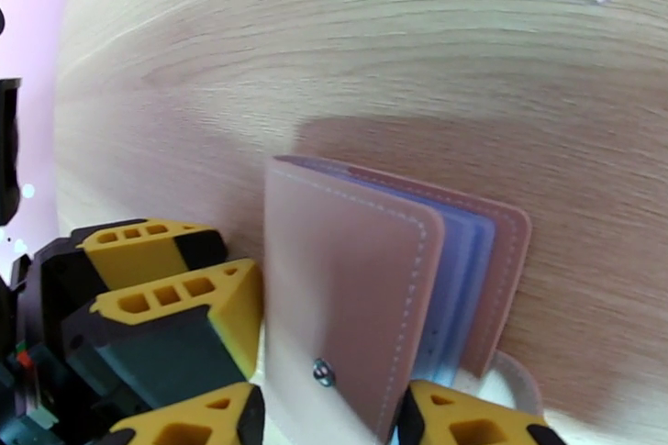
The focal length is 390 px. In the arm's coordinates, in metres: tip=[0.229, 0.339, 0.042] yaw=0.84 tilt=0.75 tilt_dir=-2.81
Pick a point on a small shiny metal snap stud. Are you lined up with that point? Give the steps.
Small shiny metal snap stud: at (323, 370)
Where the gripper would land if it went straight down: (344, 391)
Offset right in the image ≈ -0.008 m
Offset up in the image ≈ 0.003 m
Image right, in the arm's axes = (cos(yaw), sin(yaw)) = (cos(0.84), sin(0.84)) = (0.667, 0.745)
Image up, in the arm's axes = (-sin(yaw), cos(yaw)) = (-0.745, 0.667)
Move = offset right * image right + offset up * image up = -0.008 * (0.667, 0.745) + 0.003 * (-0.745, 0.667) = (-0.008, -0.004) m
Target = tip + move = (0.229, 0.339) + (-0.008, -0.004) = (0.221, 0.335) m
Length of the move = sqrt((-0.008)^2 + (-0.004)^2) = 0.009 m
Lined up (within 0.02 m)? 0.009 < 0.02, so yes
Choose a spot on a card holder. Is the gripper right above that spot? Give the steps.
Card holder: at (350, 285)
Where the gripper would land if it went straight down: (344, 391)
Offset right in the image ≈ 0.001 m
Offset up in the image ≈ 0.030 m
Image right, in the arm's axes = (cos(yaw), sin(yaw)) = (cos(0.84), sin(0.84)) = (0.667, 0.745)
Image up, in the arm's axes = (-sin(yaw), cos(yaw)) = (-0.745, 0.667)
Move = offset right * image right + offset up * image up = 0.001 * (0.667, 0.745) + 0.030 * (-0.745, 0.667) = (-0.022, 0.021) m
Target = tip + move = (0.229, 0.339) + (-0.022, 0.021) = (0.207, 0.360) m
Length of the move = sqrt((-0.022)^2 + 0.021^2) = 0.030 m
Lined up (within 0.02 m)? 0.030 >= 0.02, so no
